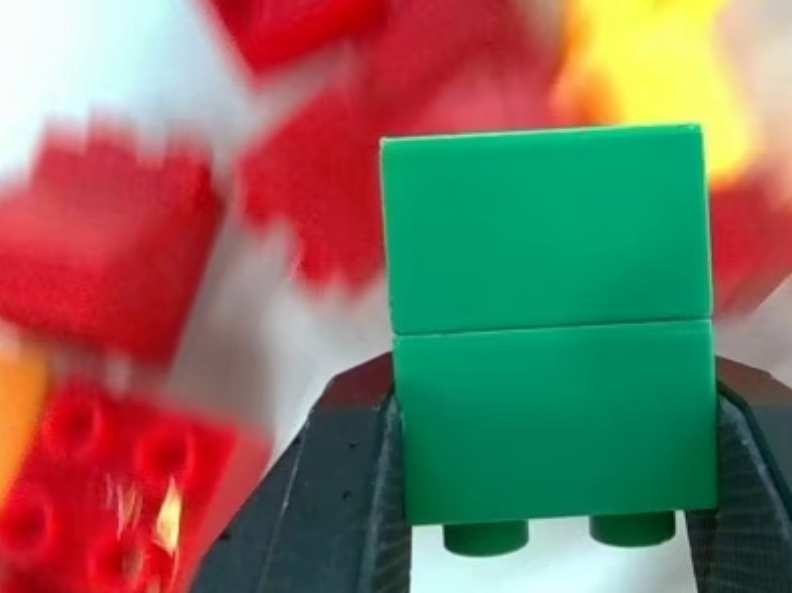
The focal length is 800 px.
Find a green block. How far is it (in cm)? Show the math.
Pixel: (563, 228)
Endpoints: (387, 237), (706, 220)
Apparent span = sqrt((706 - 387)**2 + (237 - 220)**2) = 319 px
Actual span ~ 3.3 cm
Depth = focal length * actual span / apparent span = 800 * 3.3 / 319 = 8.3 cm
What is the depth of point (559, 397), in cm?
8.2
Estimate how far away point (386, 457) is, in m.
0.075
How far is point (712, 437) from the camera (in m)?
0.082
